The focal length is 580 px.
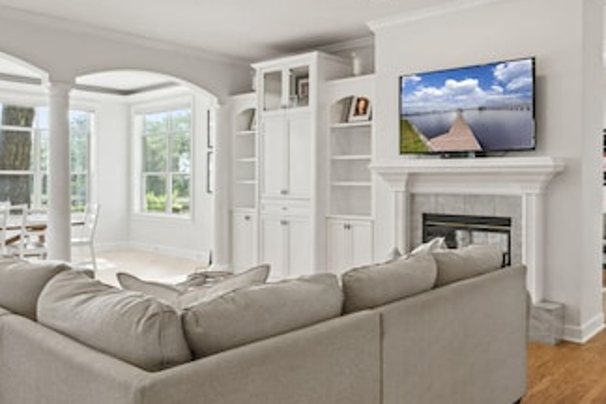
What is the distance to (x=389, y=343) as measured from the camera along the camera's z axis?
6.69ft

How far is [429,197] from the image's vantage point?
4.96 m

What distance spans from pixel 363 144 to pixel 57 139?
2984mm

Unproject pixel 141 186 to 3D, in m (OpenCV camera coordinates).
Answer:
(-2.68, -0.28, 9.78)

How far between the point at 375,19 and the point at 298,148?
1.63m

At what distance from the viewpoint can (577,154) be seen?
410 centimetres

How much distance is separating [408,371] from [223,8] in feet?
12.5

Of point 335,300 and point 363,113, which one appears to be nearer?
point 335,300

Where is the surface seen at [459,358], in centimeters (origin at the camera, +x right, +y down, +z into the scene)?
(65, 65, 242)

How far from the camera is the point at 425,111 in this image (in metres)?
4.85

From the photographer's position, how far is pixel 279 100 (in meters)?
6.69

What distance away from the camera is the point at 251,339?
166cm

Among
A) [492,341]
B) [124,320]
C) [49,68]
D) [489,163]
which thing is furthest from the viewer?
[49,68]

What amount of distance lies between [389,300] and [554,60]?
2903mm

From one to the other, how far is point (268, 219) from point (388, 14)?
8.73ft

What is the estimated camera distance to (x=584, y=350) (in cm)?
394

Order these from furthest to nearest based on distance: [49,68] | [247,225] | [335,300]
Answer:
1. [247,225]
2. [49,68]
3. [335,300]

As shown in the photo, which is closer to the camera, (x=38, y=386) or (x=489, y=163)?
(x=38, y=386)

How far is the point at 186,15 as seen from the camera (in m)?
5.23

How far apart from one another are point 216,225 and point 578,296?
4187 mm

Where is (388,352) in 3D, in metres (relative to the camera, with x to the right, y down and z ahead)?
(0.30, 0.52, 2.03)

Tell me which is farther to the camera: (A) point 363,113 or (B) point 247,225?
(B) point 247,225

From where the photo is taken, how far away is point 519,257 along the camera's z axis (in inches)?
174
